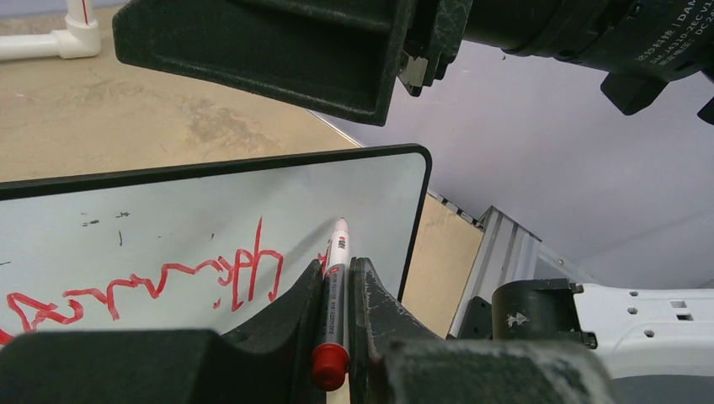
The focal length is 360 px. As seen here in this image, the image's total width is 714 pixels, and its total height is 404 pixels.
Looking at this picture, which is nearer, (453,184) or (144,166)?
(144,166)

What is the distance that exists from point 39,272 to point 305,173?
4.98 inches

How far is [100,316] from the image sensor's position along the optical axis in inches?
6.82

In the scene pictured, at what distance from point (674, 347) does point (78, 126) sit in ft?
1.97

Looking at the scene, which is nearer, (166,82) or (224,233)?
(224,233)

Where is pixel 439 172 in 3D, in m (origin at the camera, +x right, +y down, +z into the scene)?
(0.131, -0.054, 0.613)

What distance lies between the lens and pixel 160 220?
171mm

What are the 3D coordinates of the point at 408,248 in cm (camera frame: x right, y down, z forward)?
(3.8, 3.6, 30.0)

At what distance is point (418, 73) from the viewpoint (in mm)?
120

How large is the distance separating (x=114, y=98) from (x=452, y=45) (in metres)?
0.50

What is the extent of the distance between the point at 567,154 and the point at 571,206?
0.09 metres

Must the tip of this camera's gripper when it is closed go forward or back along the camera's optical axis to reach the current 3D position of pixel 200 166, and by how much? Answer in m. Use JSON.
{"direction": "forward", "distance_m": 0.024}

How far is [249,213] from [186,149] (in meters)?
0.31

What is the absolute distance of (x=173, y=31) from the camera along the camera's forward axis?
3.91 inches

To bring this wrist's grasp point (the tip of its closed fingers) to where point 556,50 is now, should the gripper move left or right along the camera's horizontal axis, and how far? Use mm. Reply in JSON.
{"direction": "right", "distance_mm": 83}

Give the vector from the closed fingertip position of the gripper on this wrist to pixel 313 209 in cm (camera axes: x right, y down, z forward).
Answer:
(-2.2, -2.1, 7.5)

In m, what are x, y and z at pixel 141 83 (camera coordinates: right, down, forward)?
(-0.306, -0.168, 0.495)

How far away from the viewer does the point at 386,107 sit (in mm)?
96

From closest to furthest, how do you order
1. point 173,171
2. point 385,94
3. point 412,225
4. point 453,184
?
point 385,94
point 173,171
point 412,225
point 453,184

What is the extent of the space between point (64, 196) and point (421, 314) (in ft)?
1.19

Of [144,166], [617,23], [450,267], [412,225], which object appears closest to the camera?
[617,23]

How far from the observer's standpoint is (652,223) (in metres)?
0.50

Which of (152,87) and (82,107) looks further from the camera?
(152,87)

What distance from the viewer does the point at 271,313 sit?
86mm

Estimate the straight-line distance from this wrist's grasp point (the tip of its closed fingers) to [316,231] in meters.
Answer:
0.09

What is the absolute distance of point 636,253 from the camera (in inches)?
21.08

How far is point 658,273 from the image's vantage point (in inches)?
21.01
